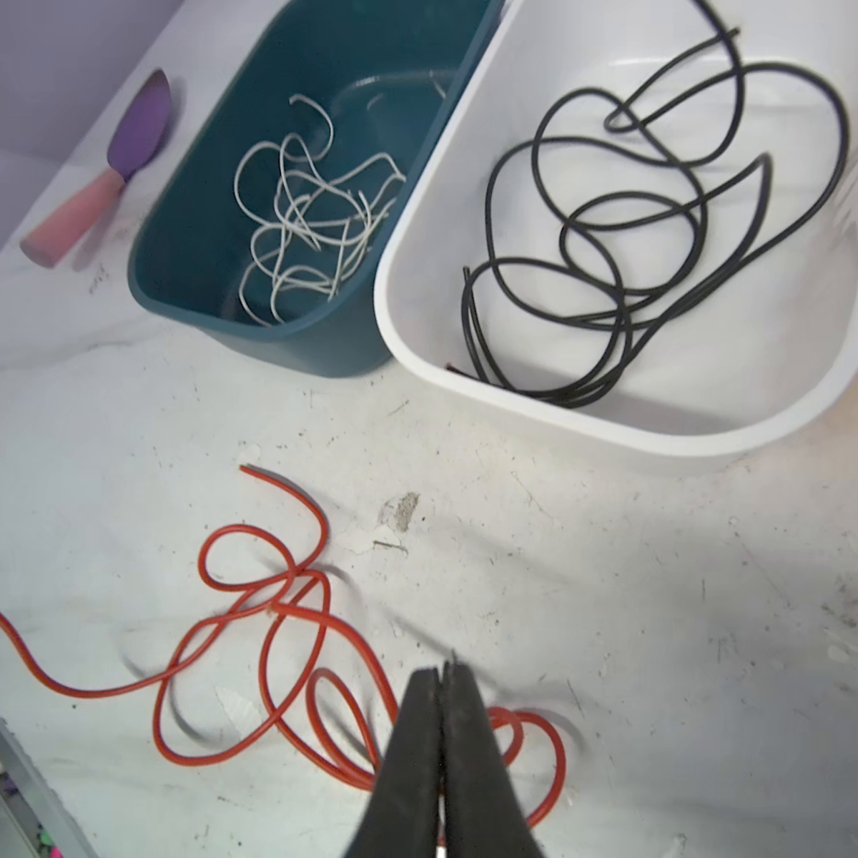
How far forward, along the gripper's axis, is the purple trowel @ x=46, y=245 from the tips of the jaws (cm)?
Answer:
approx. 33.2 centimetres
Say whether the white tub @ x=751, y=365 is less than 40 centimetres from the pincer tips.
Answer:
yes
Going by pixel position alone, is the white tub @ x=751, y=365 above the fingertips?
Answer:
yes
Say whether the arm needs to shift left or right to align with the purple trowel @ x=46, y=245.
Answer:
left
